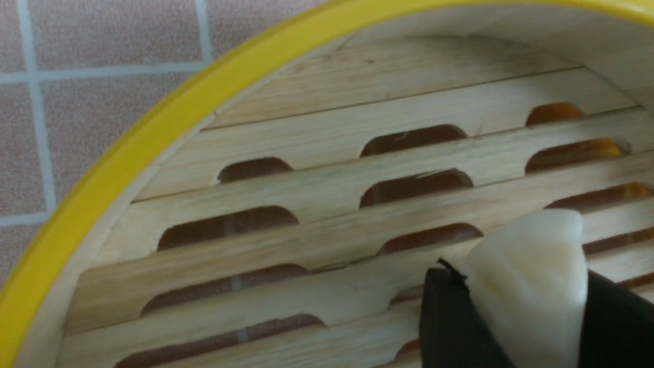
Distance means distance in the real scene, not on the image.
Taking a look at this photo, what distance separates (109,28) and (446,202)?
10.5cm

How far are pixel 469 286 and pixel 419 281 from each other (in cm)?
2.0

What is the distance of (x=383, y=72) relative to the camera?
12.4 cm

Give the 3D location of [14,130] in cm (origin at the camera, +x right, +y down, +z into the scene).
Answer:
(-8.5, -1.6, 12.5)

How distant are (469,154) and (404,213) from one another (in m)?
0.025

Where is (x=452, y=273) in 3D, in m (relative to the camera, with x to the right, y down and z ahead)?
(0.029, 0.020, 0.112)

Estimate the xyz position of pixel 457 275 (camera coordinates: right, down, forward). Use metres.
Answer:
(0.030, 0.020, 0.110)

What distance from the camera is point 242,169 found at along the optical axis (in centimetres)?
11.9

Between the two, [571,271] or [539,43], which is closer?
[571,271]

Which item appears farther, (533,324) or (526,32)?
(526,32)

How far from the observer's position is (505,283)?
0.101 m

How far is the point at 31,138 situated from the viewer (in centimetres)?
12.6

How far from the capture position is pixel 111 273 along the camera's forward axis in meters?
0.110

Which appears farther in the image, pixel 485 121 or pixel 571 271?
pixel 485 121

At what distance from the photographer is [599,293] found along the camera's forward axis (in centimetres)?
10.2

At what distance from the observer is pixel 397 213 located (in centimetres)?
12.6

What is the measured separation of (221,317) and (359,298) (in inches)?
1.43

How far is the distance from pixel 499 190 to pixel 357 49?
5.7 centimetres

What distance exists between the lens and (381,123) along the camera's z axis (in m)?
0.124

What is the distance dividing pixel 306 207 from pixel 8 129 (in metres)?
0.083

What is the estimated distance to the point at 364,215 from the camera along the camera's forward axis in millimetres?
124
